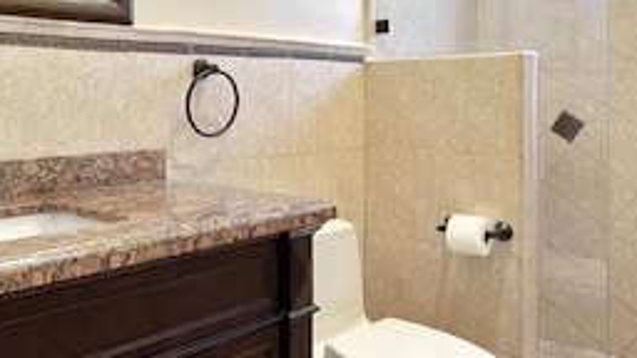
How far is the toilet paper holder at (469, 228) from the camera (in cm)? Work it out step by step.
Endpoints: (436, 229), (514, 232)
Physical span ≈ 24.7 cm
Span in pixels = sqrt((514 - 436)^2 + (232 - 229)^2) = 78 px
Focal length ≈ 670 px
Distance = focal length * physical span / span in pixels = 670 * 24.7 / 78 = 212.2 cm
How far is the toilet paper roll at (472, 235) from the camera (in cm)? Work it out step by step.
Endpoints: (443, 240), (495, 240)
Physical span ≈ 16.7 cm
Span in pixels = 495 - 443 = 52 px
Distance = focal length * physical span / span in pixels = 670 * 16.7 / 52 = 215.2 cm
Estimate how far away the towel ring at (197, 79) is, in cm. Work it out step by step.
Endpoints: (208, 60), (208, 138)
Physical span ≈ 22.1 cm
Span in pixels = 138 - 60 = 78 px
Distance = focal length * physical span / span in pixels = 670 * 22.1 / 78 = 189.8 cm
